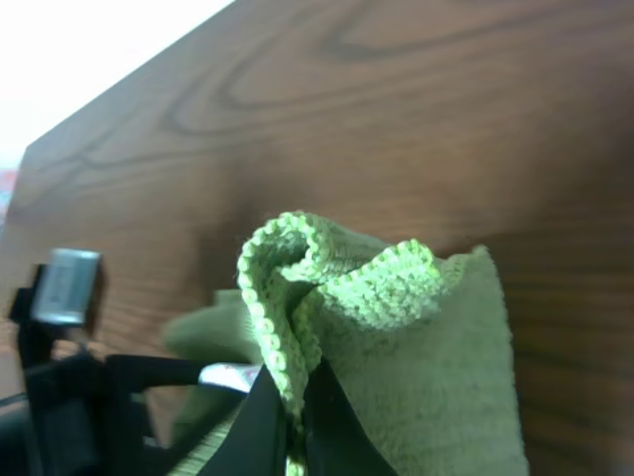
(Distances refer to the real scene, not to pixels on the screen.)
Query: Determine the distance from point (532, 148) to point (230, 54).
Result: 27.0cm
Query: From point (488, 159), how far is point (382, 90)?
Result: 7.9cm
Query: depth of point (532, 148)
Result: 18.4cm
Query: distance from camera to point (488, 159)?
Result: 19.5cm
